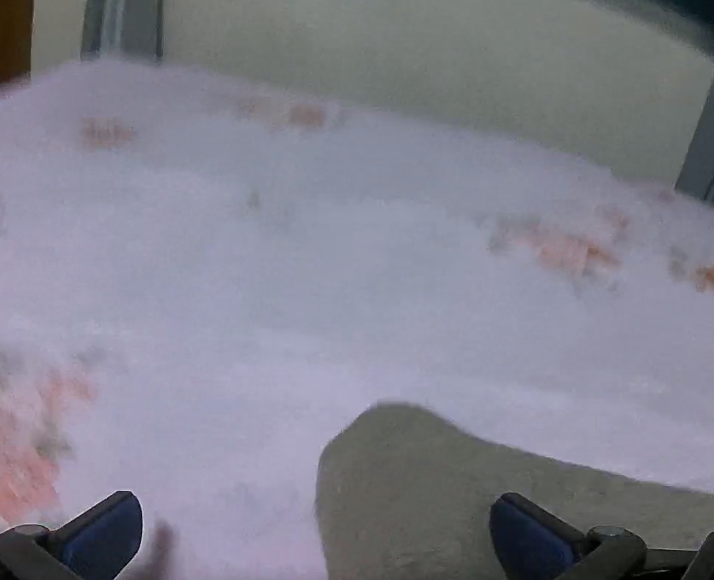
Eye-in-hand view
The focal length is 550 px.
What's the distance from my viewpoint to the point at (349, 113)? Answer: 85.6 cm, roughly.
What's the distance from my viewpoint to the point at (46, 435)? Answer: 19.7 cm, roughly.
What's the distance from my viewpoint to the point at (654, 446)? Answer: 26.2 cm, roughly.
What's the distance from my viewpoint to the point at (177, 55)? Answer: 133.8 cm, roughly.
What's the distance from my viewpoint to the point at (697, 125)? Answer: 135.5 cm, roughly.
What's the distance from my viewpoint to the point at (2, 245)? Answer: 31.8 cm, roughly.
